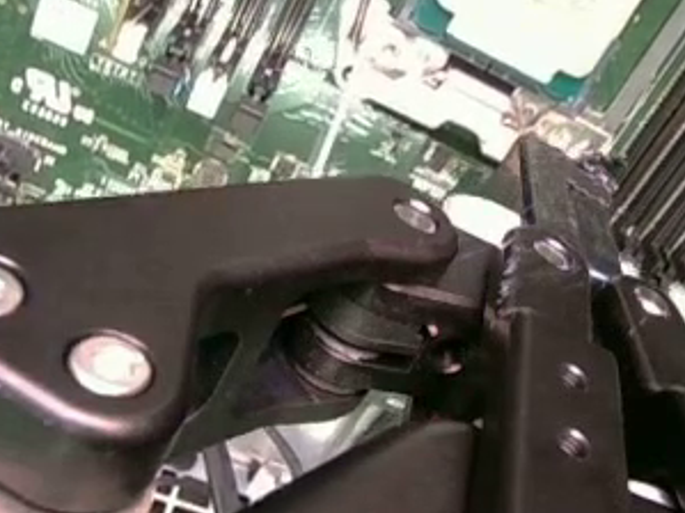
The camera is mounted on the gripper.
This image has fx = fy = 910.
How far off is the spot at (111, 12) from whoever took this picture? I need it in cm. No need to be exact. 23
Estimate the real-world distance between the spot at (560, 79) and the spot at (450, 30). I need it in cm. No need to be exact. 3
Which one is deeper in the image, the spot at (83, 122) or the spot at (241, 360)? spot at (83, 122)
